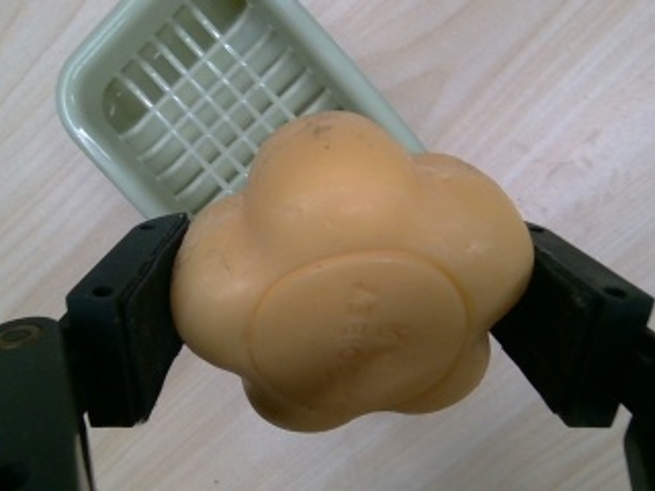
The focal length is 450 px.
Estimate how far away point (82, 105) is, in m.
0.149
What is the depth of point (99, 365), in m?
0.071
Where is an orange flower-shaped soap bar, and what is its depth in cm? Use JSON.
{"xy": [353, 271], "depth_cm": 6.9}
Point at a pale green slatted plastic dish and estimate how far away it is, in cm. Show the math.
Pixel: (191, 76)
Edge pixels: (67, 132), (345, 55)
Size in the image = √((345 - 67)² + (132 - 55)²) = 288 px
True size ≈ 9.5 cm
Depth = focal length · true size / size in the image = 450 · 9.5 / 288 = 14.8 cm
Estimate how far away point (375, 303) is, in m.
0.071
